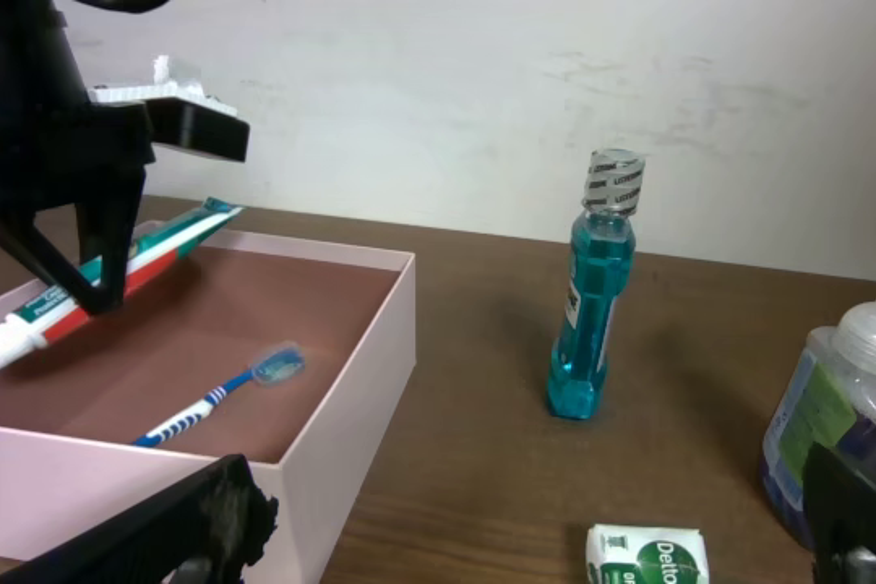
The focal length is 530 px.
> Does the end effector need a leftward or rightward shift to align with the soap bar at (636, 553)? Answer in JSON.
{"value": "right"}
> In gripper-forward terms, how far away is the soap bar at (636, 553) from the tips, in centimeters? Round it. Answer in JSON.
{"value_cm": 10}
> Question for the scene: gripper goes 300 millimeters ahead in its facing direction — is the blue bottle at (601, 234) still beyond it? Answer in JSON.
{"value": false}
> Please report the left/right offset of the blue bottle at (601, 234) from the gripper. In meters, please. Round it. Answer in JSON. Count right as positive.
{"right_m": 0.05}
